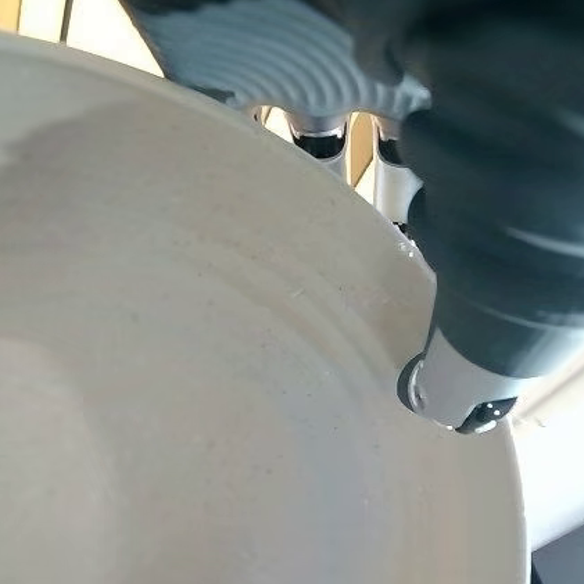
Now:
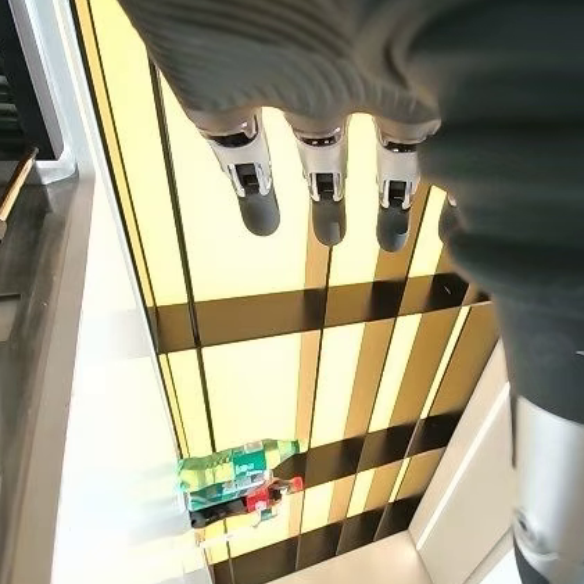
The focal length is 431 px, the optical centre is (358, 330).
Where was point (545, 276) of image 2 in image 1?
on the gripper
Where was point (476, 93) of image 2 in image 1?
on the gripper
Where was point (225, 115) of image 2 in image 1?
moved
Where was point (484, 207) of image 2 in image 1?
on the gripper
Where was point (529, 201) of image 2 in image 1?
on the gripper
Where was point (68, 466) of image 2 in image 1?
out of view
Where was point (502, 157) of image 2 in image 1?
on the gripper
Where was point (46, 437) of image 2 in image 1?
out of view
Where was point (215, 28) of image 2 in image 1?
on the gripper
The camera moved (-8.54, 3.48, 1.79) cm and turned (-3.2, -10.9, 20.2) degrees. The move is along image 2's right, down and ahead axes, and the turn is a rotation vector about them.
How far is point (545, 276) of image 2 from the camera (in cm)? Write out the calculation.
Match in image 1: it moves with the camera, so can't triangulate
Depth ≈ 6.3 cm
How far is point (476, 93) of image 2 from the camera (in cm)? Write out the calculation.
Match in image 1: it moves with the camera, so can't triangulate
Depth ≈ 6.0 cm
